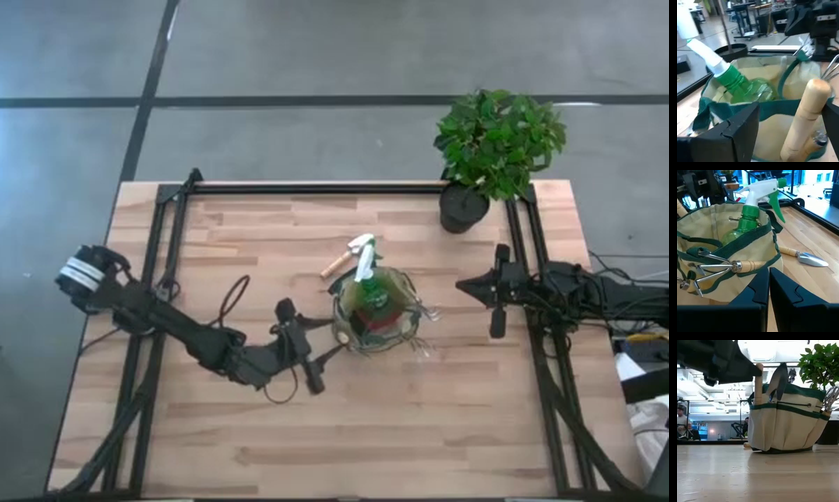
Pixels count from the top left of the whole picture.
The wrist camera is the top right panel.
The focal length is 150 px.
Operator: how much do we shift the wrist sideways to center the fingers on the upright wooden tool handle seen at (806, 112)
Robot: 0.009 m to the right
